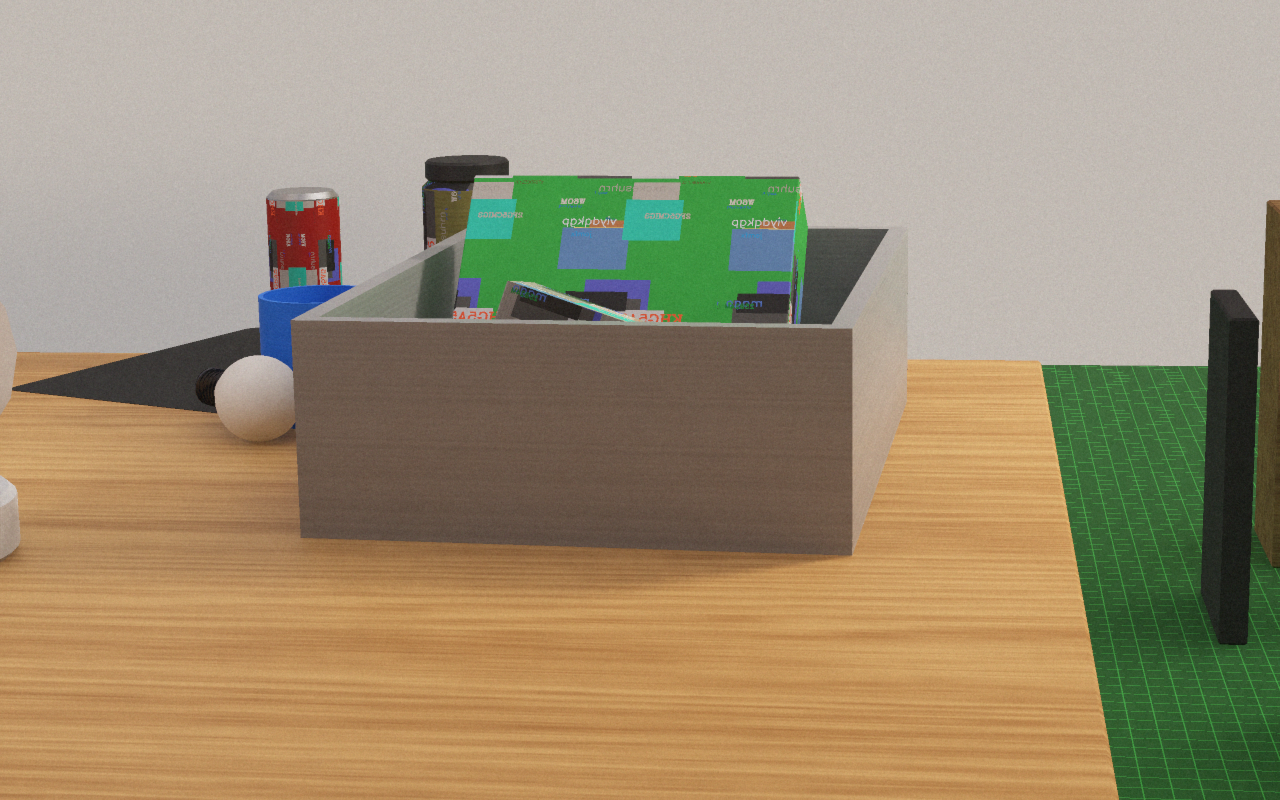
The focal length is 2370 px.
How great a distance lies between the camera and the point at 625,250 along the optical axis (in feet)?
4.758

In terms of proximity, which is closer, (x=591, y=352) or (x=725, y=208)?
(x=591, y=352)

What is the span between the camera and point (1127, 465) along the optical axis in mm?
4978

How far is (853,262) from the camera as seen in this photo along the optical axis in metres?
1.594

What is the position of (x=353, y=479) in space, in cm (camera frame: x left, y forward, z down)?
(15.4, 127.5, 4.3)

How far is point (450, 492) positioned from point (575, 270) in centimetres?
23.1

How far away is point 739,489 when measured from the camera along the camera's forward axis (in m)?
1.238

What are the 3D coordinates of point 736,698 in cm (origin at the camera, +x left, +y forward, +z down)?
(-4.1, 101.4, 12.8)

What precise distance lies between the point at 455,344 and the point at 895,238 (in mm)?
399

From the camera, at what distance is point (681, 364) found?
1230 millimetres

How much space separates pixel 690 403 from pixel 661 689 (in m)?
0.241

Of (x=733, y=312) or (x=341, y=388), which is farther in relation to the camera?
(x=733, y=312)

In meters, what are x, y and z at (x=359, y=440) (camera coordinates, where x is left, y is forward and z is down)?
(0.150, 1.270, 0.022)

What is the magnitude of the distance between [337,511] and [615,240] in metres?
0.278

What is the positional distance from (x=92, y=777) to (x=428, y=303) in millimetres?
599

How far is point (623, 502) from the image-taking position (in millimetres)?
1250

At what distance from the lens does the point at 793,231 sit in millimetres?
1439

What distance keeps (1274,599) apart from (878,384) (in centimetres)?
280.6

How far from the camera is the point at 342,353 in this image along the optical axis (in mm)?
1262

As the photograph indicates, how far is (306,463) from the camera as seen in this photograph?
1278 millimetres
